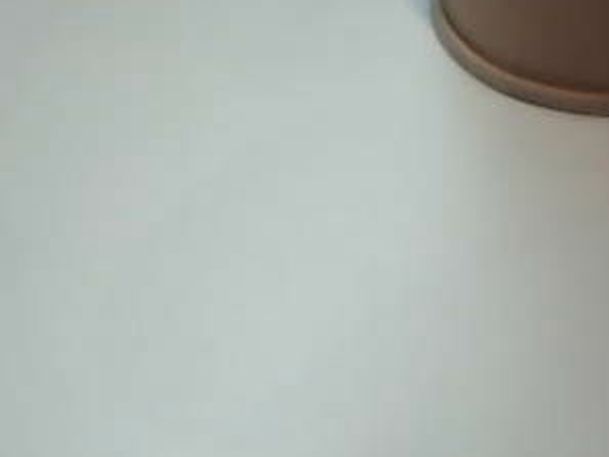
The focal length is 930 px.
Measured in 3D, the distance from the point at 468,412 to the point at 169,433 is 4 centimetres.
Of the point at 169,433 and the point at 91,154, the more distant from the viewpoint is the point at 91,154.
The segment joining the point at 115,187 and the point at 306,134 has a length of 4 centimetres.
